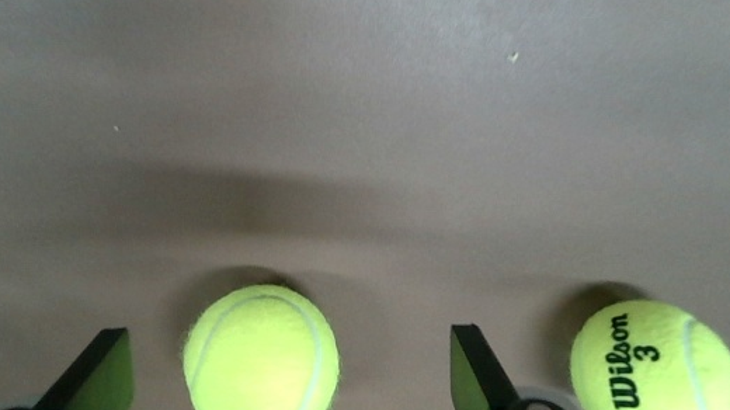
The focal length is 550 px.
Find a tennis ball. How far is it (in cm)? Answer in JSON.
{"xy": [260, 351], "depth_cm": 21.4}
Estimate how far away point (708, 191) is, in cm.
26.2
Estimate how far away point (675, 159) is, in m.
0.257
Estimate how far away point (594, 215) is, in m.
0.262
